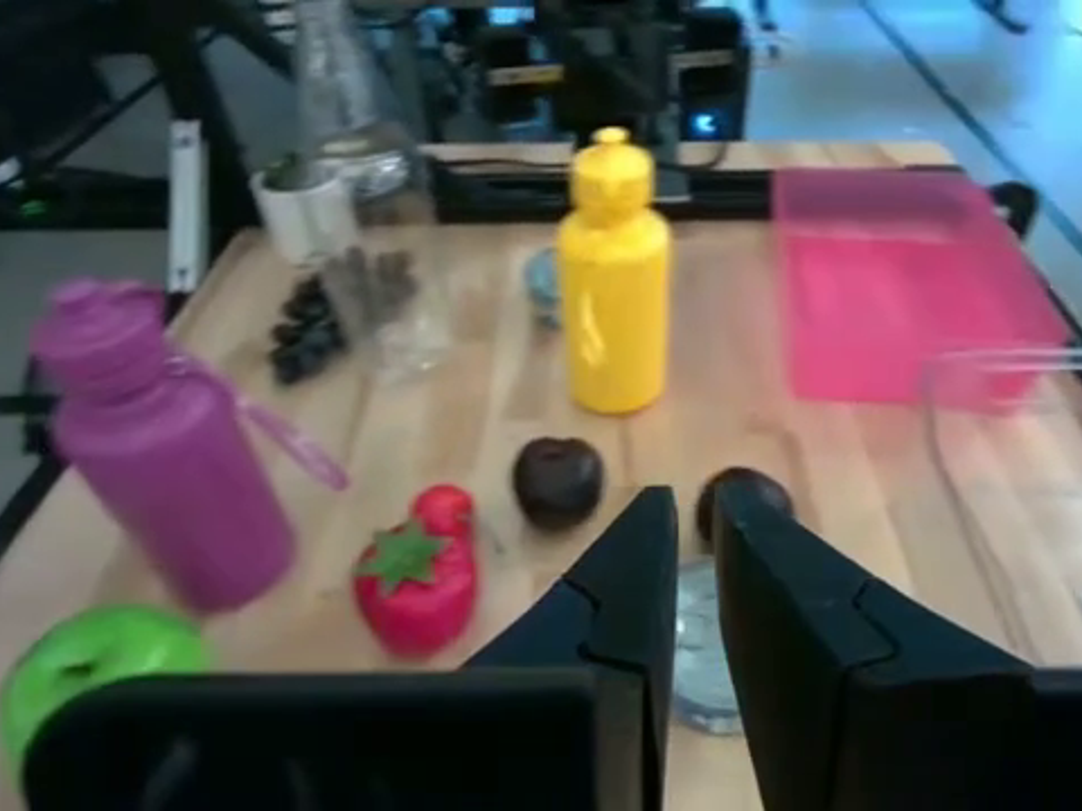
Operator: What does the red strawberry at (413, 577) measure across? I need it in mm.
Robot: It measures about 59 millimeters.
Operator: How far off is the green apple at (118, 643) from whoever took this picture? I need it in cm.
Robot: About 32.4 centimeters.
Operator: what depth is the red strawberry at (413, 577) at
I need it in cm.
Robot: It's 35.9 centimeters away.
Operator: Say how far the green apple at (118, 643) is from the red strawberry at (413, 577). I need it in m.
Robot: They're about 0.129 meters apart.
